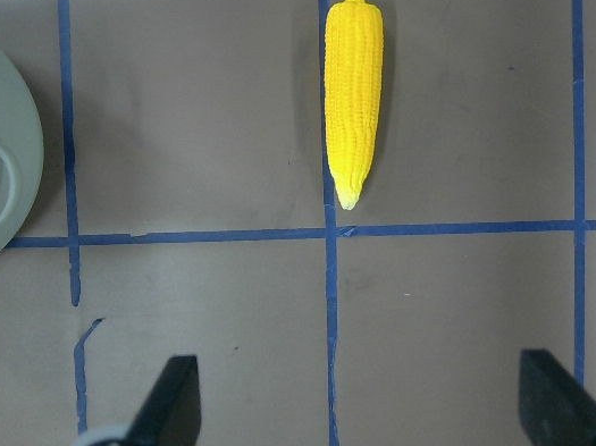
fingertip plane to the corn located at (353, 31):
30.1 centimeters
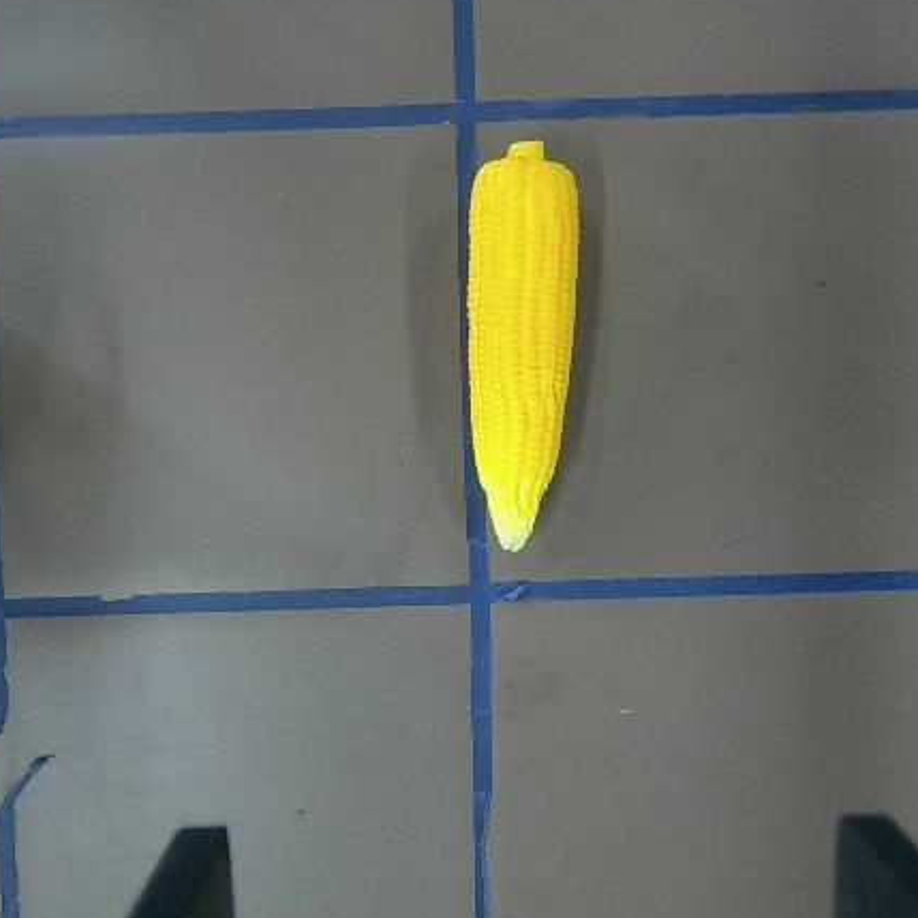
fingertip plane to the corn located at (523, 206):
30.0 centimeters
